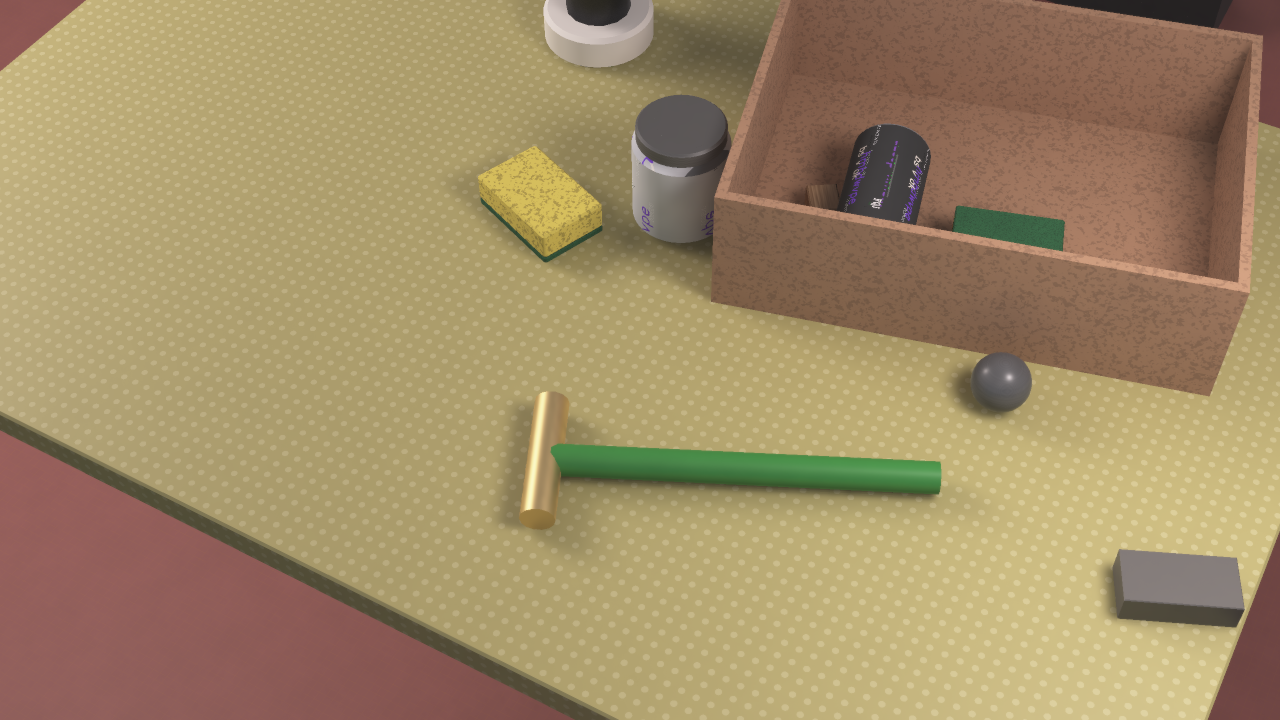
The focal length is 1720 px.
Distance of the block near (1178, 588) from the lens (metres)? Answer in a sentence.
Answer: The block near (1178, 588) sits about 1.20 m away.
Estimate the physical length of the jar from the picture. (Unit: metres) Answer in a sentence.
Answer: It's 0.12 m long.
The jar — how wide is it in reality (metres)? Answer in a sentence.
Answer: My estimate is 0.07 m.
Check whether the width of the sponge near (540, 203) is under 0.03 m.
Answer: no
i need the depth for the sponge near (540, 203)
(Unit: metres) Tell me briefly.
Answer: 1.44 m or so.
